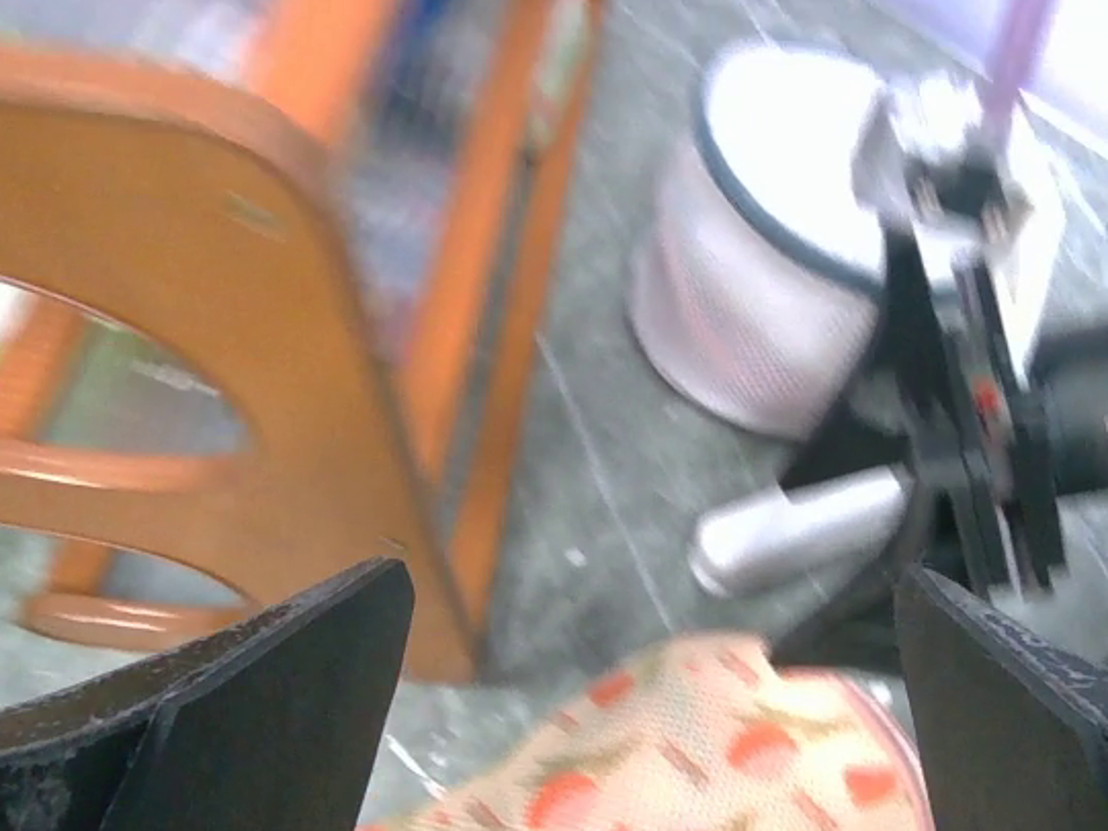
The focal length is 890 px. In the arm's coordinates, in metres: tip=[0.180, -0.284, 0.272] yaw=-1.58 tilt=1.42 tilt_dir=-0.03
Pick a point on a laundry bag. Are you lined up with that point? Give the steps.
Laundry bag: pixel (685, 821)
Spot straight below the gripper: (606, 815)
Offset right in the image: about 0.031 m
Offset up in the image: about -0.001 m
Image right, in the arm's axes = (cos(yaw), sin(yaw)) = (cos(-1.58), sin(-1.58)) = (-0.009, -1.000)
Image up, in the arm's axes = (-sin(yaw), cos(yaw)) = (1.000, -0.009)
Move = offset right * image right + offset up * image up = 0.031 * (-0.009, -1.000) + (-0.001) * (1.000, -0.009) = (-0.001, -0.031) m
Goal = tip + move = (0.180, -0.284) + (-0.001, -0.031) = (0.179, -0.315) m
Distance to move = sqrt((-0.001)^2 + (-0.031)^2) = 0.031 m
Lined up (within 0.02 m)? 0.031 >= 0.02, so no
